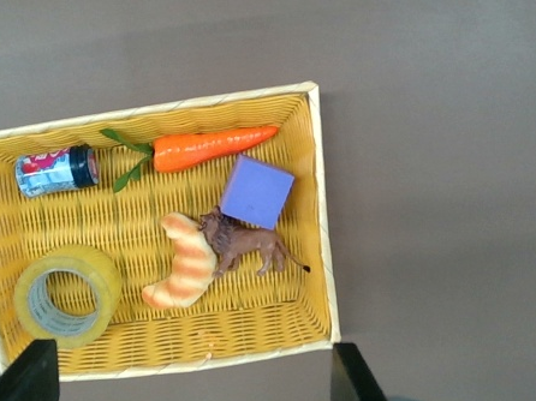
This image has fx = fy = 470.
If a tool must reach the purple block at column 257, row 187 from the side facing the tape, is that left or right, from the camera's view?
[A] right
[B] left

B

From the camera's view, which way should the gripper move to reach the tape: left or right?
[A] left
[B] right

A

